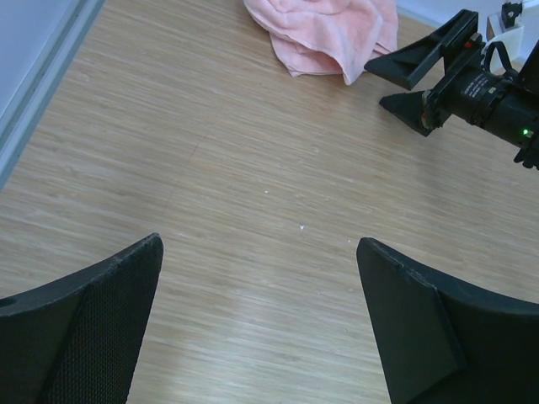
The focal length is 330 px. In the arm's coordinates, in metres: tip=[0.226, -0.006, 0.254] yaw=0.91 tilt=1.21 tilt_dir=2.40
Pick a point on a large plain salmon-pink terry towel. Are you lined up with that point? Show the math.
Large plain salmon-pink terry towel: pixel (321, 37)
Spot straight below the gripper: (219, 288)
Offset right in the image ≈ 0.119 m
Offset up in the image ≈ 0.329 m
Image right, in the arm's axes = (cos(yaw), sin(yaw)) = (cos(0.91), sin(0.91)) = (0.614, 0.790)
Image up, in the arm's axes = (-sin(yaw), cos(yaw)) = (-0.790, 0.614)
Move = offset right · image right + offset up · image up = 0.119 · (0.614, 0.790) + 0.329 · (-0.790, 0.614) = (-0.187, 0.296) m
Goal = tip + move = (0.226, -0.006) + (-0.187, 0.296) = (0.039, 0.290) m
Distance to move = √((-0.187)² + 0.296²) = 0.350 m
Lined up (within 0.02 m)? 0.350 ≥ 0.02, so no
